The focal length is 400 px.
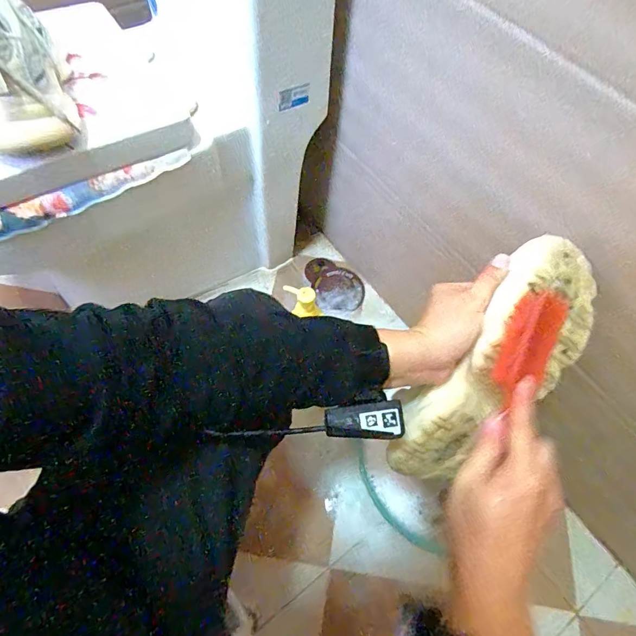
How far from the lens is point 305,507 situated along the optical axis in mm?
736

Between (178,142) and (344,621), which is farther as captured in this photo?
(344,621)

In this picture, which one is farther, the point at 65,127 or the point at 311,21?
the point at 311,21

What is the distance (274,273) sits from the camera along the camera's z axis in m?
0.945

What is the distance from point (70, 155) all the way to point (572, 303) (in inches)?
22.94

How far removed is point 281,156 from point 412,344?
1.535 feet

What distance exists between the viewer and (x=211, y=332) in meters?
0.327

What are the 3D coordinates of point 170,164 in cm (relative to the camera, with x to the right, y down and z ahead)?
(-21.3, -22.2, 57.2)

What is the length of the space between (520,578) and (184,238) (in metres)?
0.657

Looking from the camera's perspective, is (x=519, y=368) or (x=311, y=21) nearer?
(x=519, y=368)

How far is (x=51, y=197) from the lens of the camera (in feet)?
1.653

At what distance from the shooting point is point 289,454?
29.70 inches

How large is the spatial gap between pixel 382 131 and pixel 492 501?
64.3cm

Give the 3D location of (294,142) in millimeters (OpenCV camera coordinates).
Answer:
(-39, -300, 677)

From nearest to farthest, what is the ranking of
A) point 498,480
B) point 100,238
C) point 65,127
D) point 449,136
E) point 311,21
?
point 498,480
point 65,127
point 311,21
point 100,238
point 449,136

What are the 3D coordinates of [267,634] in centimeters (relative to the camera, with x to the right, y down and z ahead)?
(-8.2, 51.3, 64.3)

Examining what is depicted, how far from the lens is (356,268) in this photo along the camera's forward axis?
3.108 ft

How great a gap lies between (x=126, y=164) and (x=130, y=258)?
0.178 meters

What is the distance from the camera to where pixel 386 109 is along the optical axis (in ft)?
2.266

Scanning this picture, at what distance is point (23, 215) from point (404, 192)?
0.629 m

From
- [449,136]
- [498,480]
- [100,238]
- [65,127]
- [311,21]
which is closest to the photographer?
[498,480]

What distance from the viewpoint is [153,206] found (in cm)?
60.4

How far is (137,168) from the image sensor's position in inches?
21.44
